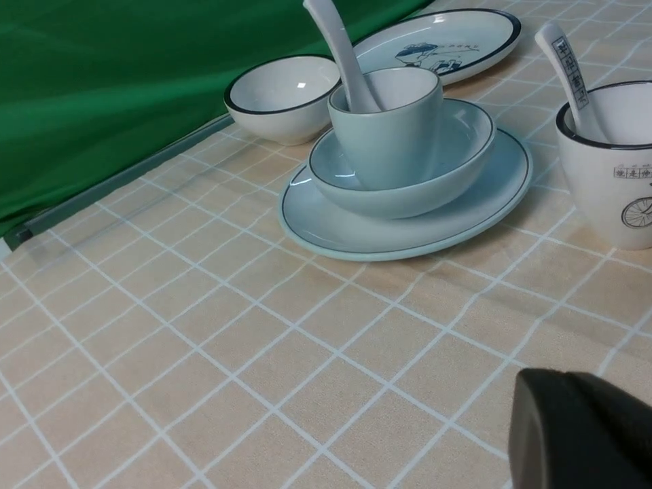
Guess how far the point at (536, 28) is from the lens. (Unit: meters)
0.652 m
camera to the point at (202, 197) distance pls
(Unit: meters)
0.533 m
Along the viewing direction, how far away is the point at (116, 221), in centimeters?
53.6 cm
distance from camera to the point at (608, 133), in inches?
14.0 in
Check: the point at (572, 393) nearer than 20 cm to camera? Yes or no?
yes
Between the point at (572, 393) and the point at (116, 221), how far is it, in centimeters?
48.9 cm
